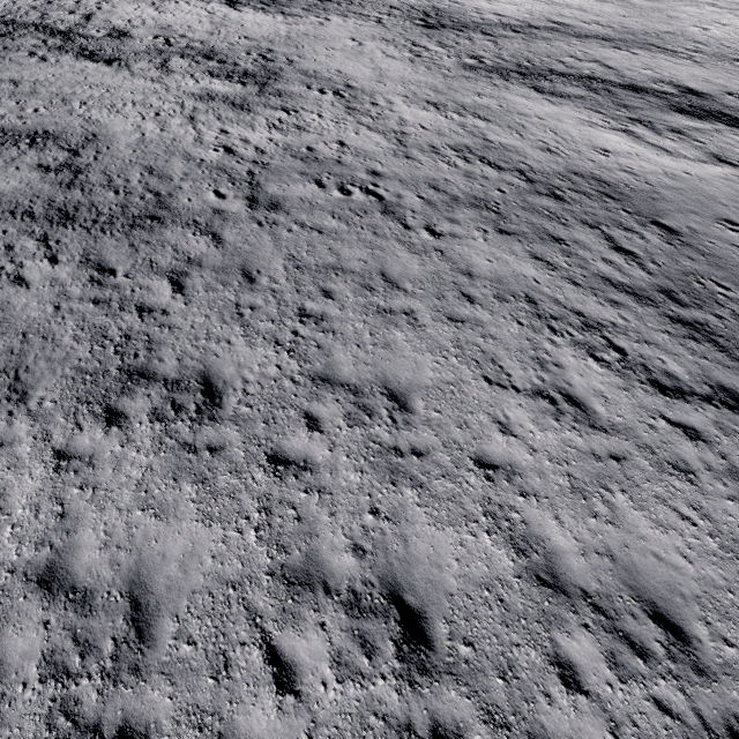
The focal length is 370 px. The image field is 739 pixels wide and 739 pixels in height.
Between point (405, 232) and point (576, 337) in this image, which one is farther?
point (405, 232)

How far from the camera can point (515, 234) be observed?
12680mm

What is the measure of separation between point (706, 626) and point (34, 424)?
12.6 metres

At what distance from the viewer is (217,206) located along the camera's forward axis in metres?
13.0

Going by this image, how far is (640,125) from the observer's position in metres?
19.9

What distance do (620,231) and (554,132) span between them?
9.05 metres

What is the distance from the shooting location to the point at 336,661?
5.40m

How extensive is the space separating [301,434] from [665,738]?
706cm

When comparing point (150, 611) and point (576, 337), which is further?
point (576, 337)

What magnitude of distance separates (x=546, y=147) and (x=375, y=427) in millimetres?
17285

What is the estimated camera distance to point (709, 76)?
26719 millimetres

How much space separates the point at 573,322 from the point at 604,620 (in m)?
7.01

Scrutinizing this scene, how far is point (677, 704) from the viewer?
207 inches

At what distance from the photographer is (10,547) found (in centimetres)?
614

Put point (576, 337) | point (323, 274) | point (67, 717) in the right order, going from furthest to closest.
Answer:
1. point (323, 274)
2. point (576, 337)
3. point (67, 717)

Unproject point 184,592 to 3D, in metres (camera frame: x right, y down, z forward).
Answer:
(-2.93, 3.54, 5.85)

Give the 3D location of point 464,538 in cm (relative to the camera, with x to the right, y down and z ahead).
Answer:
(169, 300, 654)

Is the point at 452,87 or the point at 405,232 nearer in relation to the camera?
the point at 405,232

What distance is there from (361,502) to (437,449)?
6.18ft

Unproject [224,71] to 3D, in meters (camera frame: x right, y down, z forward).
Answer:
(-8.80, -18.13, 22.44)

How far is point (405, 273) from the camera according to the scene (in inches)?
438

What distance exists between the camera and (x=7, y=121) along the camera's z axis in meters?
16.5

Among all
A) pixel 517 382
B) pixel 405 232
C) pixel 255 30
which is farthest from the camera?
pixel 255 30
